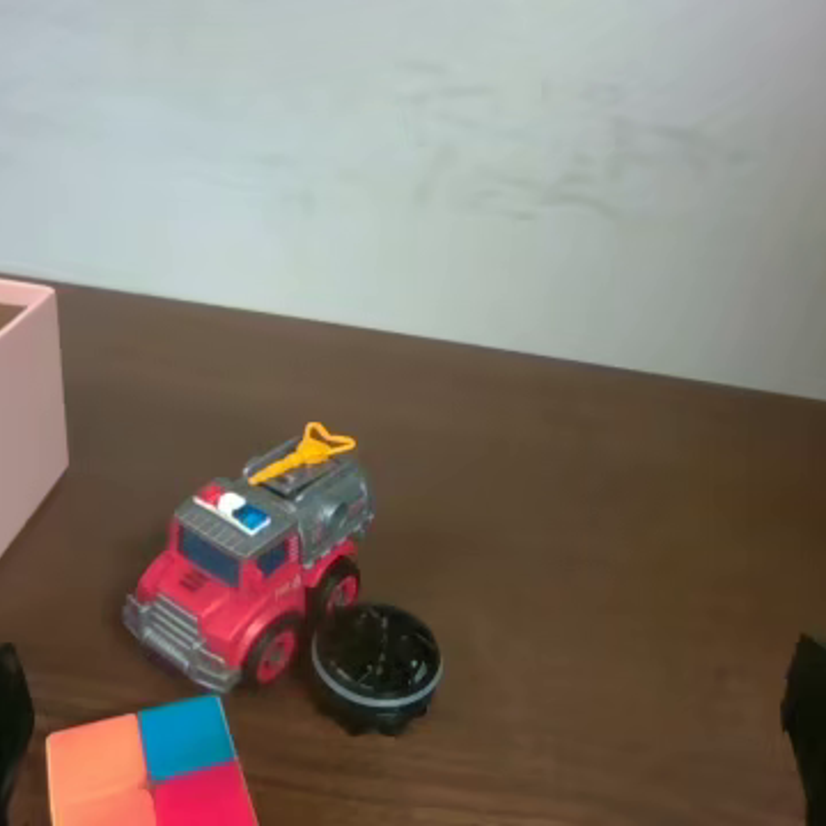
Q: gripper needs to avoid the red toy truck — move left or right?
A. left
B. right
A: B
Q: Is the small multicoloured puzzle cube at (143, 767) offset to the left relative to the end effector?
A. Yes
B. No
A: A
Q: Ignoring left and right, is the small multicoloured puzzle cube at (143, 767) up or down from the red toy truck in the picture?
A. down
B. up
A: A
